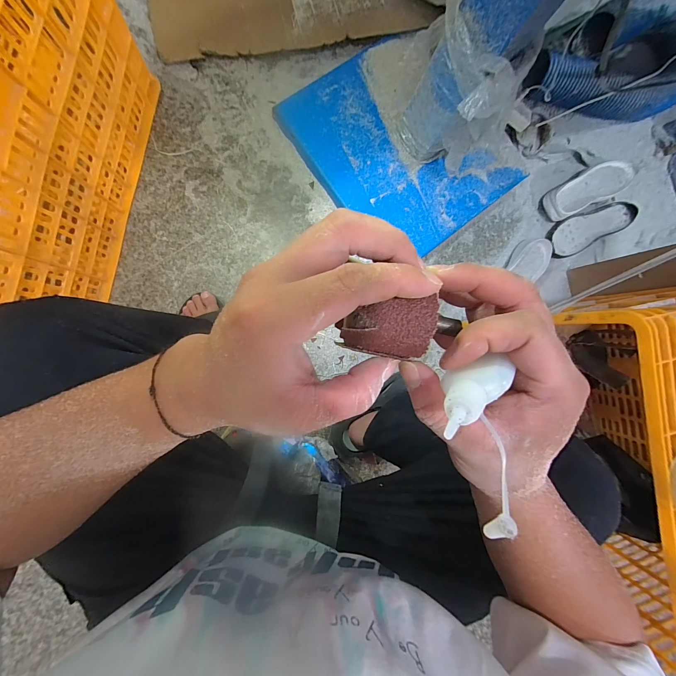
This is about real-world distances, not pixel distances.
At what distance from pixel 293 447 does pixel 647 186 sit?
131.4cm

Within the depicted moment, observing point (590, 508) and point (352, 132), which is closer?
point (590, 508)

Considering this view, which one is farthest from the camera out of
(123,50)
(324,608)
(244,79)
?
(244,79)

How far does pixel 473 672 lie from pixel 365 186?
81.5cm

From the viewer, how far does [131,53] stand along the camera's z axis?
598 mm

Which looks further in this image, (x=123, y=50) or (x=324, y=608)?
(x=123, y=50)

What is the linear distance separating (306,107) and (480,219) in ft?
1.782

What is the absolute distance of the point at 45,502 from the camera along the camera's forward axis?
6.84 inches

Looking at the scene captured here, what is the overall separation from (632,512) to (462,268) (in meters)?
1.075

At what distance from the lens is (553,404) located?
0.145 m

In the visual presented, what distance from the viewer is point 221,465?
361 mm

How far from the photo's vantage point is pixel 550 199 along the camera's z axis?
2.815ft

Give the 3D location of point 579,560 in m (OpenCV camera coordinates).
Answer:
(0.181, 0.167, 0.228)

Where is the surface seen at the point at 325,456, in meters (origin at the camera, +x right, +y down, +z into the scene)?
(-0.025, 0.240, 0.613)

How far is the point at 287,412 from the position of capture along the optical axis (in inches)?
5.38

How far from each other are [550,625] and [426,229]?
2.461 ft

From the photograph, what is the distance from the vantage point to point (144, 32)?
70.1 cm

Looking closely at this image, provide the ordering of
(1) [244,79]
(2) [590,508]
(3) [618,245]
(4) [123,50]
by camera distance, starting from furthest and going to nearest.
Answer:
(3) [618,245] → (1) [244,79] → (4) [123,50] → (2) [590,508]

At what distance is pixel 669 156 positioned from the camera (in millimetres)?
936

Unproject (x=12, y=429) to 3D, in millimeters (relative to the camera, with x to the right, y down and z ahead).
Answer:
(-188, 53, 175)

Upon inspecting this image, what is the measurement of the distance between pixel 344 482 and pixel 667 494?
48.0cm

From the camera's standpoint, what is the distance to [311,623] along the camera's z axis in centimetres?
19.2

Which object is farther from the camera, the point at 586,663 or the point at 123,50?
the point at 123,50
